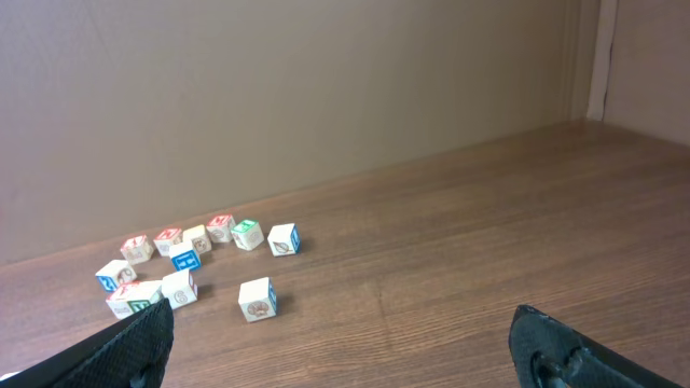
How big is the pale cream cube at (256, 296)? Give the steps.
Real size ≈ 3.8 cm
Edges: (252, 281), (262, 318)
Size in the image = √((262 − 252)² + (318 − 281)²) = 38 px
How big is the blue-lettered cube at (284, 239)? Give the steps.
Real size ≈ 3.8 cm
Edges: (269, 242), (299, 237)
Size in the image = √((299 − 269)² + (242 − 237)²) = 30 px
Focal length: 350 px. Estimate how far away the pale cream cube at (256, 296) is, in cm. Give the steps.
Depth = focal length × real size / size in the image = 350 × 3.8 / 38 = 35.0 cm
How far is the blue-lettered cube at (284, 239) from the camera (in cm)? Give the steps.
Depth = focal length × real size / size in the image = 350 × 3.8 / 30 = 44.3 cm
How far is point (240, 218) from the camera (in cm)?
57.8
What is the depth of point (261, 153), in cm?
59.8
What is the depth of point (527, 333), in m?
0.087
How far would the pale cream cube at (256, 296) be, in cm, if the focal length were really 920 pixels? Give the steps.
Depth = focal length × real size / size in the image = 920 × 3.8 / 38 = 92.0 cm
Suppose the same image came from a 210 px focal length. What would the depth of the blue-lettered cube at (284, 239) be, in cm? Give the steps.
Depth = focal length × real size / size in the image = 210 × 3.8 / 30 = 26.6 cm
